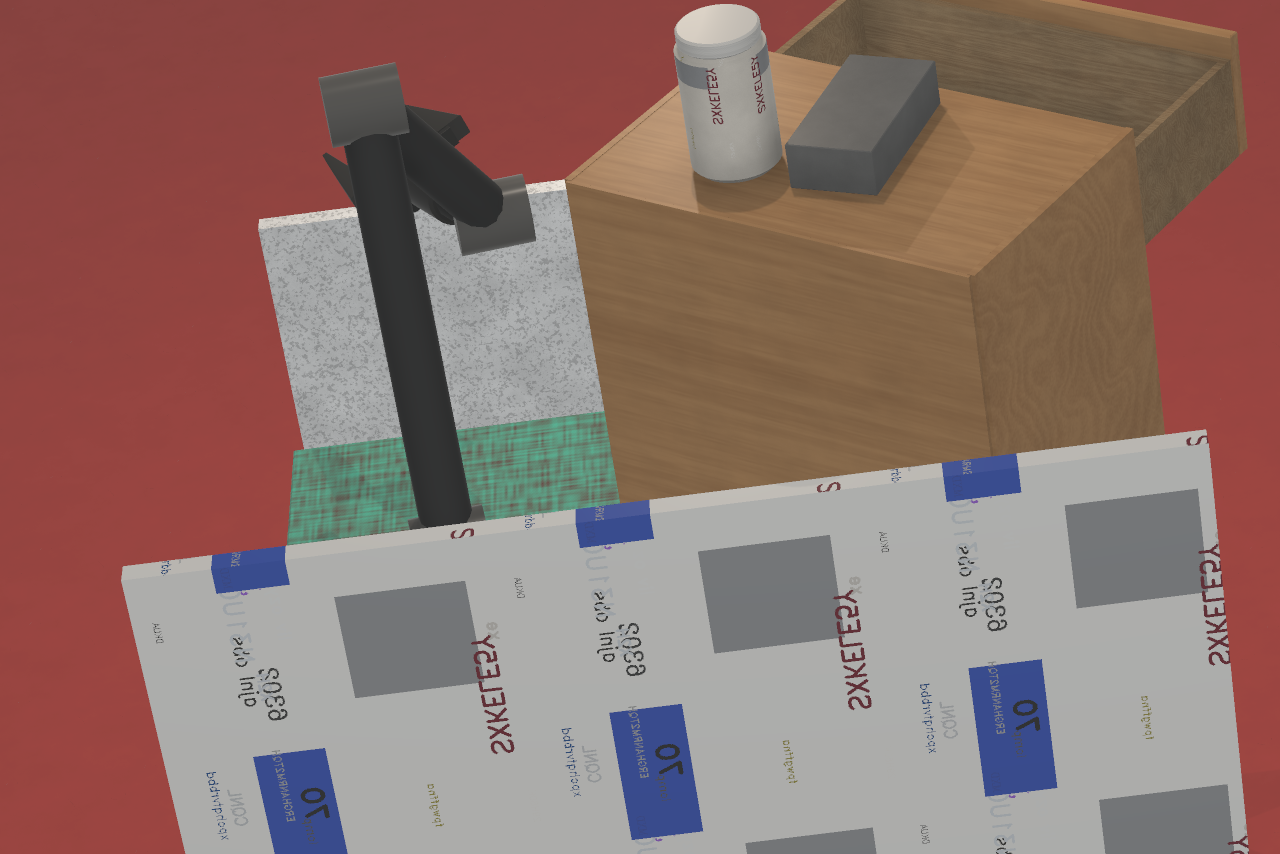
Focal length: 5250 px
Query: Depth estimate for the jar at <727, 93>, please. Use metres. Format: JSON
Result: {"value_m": 4.40}
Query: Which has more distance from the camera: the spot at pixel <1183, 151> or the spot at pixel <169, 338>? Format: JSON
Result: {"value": "spot at pixel <169, 338>"}
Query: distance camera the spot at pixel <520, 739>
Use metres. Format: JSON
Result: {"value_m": 4.21}
